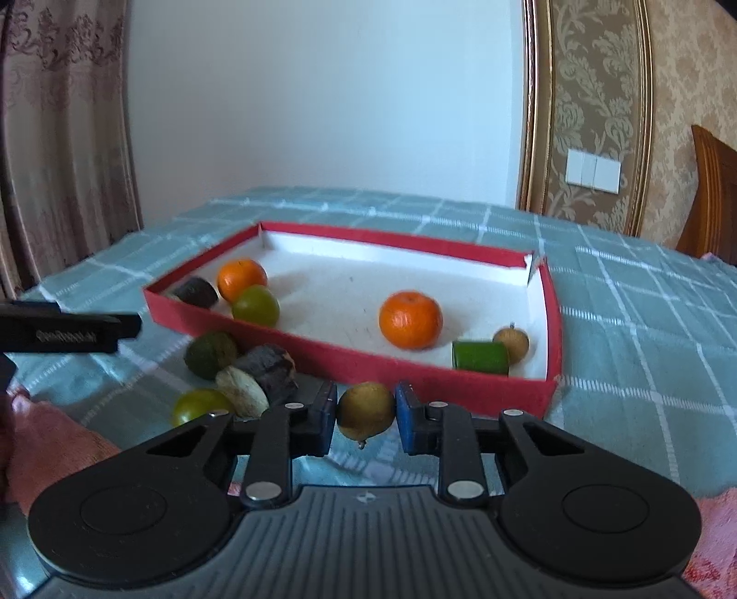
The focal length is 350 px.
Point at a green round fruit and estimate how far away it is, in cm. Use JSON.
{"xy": [257, 306], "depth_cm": 23.7}
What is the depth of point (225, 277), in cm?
26.9
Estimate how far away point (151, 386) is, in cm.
20.0
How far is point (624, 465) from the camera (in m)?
0.053
